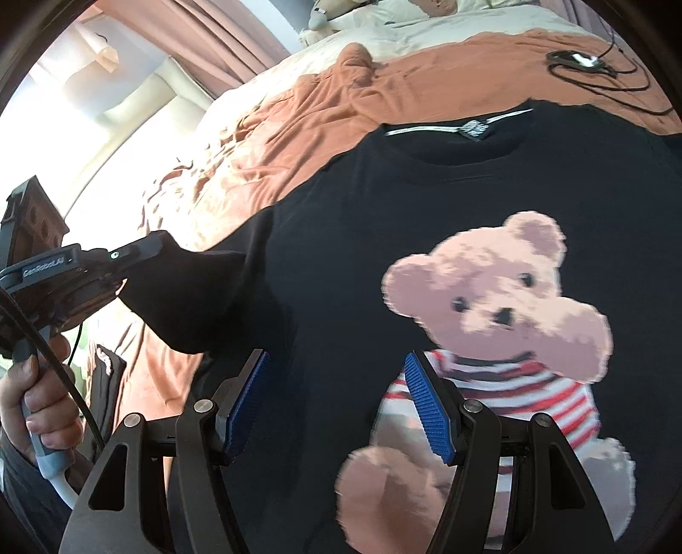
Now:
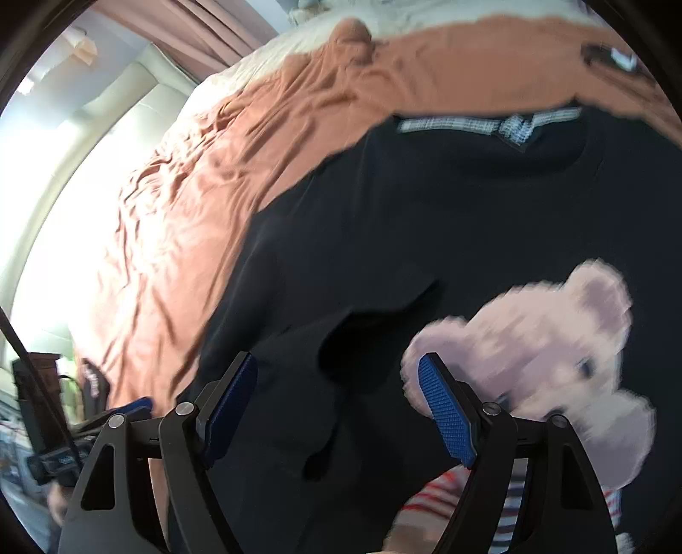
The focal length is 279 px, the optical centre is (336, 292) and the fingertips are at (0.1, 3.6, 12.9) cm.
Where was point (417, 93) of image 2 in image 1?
[403, 108]
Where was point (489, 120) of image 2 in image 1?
[455, 123]
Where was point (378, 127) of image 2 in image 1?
[371, 133]
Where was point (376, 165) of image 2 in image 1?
[369, 160]
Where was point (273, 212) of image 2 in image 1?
[288, 202]
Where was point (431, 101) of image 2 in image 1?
[412, 113]
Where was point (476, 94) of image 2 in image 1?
[448, 105]
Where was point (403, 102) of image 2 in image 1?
[391, 115]
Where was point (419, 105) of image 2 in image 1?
[403, 117]
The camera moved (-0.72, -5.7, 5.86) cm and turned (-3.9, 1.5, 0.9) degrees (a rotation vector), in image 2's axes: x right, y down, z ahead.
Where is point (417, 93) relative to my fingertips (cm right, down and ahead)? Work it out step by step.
In image 1: (403, 108)
Lens distortion: too large to triangulate
Depth ~ 22.0 cm
Right of the camera ~ 8.3 cm
Down from the camera ~ -20.3 cm
Offset = (right, down, depth) - fingertips = (8.3, -20.3, 22.0) - (0.1, 3.6, 12.9) = (8.2, -23.9, 9.1) cm
Is that point where the fingertips would close? no
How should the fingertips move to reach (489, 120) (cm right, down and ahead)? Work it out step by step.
In image 1: (455, 123)
Lens distortion: too large to triangulate
Depth ~ 16.9 cm
Right of the camera ~ 12.6 cm
Down from the camera ~ -14.2 cm
Offset = (right, down, depth) - fingertips = (12.6, -14.2, 16.9) - (0.1, 3.6, 12.9) = (12.5, -17.8, 4.0) cm
Is that point where the fingertips would close? no
